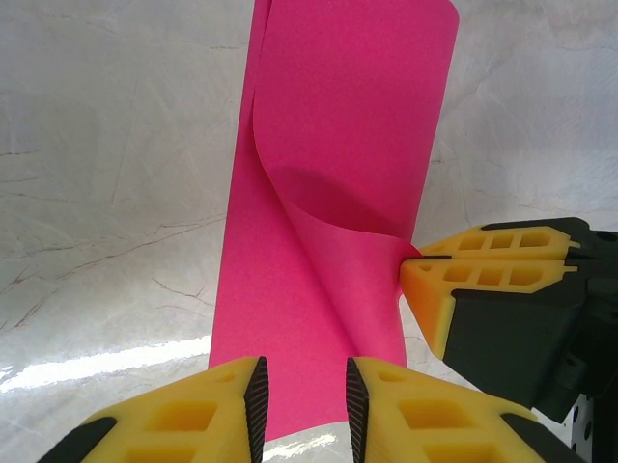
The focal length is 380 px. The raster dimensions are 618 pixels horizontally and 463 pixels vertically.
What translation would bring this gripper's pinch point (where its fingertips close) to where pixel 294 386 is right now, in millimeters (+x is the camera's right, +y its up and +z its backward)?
(-5, -31, -69)

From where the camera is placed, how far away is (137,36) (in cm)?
10.3

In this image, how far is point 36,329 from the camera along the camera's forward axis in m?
0.104

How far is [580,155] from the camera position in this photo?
0.897 feet

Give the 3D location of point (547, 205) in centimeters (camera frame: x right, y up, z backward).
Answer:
(16.9, 1.9, -26.0)

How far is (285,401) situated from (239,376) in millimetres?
93

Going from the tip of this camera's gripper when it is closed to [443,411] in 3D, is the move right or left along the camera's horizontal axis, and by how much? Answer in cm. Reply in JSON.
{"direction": "right", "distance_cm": 2.6}

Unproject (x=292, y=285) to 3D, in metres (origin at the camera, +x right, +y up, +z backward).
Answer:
(-0.005, -0.021, -0.150)

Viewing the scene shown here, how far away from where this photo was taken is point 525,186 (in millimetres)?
237

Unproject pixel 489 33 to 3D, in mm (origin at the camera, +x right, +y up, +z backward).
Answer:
(92, 99, -187)

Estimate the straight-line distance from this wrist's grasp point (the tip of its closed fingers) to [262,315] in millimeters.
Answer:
55

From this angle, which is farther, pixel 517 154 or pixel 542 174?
pixel 542 174

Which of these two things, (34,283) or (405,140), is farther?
(405,140)

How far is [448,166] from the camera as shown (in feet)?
0.624

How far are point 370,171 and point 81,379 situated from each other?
0.128 meters

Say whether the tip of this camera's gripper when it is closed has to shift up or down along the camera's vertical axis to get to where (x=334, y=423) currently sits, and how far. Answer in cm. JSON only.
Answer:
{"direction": "down", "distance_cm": 5.7}

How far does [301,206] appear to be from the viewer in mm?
145

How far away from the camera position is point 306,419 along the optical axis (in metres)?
0.170

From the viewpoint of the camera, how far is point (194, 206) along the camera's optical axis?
122 millimetres

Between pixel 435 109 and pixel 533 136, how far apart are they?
0.315 ft

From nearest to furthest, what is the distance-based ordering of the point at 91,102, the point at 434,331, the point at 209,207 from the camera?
the point at 91,102, the point at 209,207, the point at 434,331

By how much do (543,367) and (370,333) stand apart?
0.066 meters

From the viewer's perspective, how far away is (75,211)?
10.4 cm

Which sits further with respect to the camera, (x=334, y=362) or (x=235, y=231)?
(x=334, y=362)

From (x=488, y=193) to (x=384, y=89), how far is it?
10.0 centimetres

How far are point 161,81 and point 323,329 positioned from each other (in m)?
0.114

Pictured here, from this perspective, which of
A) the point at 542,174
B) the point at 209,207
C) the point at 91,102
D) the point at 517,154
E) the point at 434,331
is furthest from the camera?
the point at 542,174
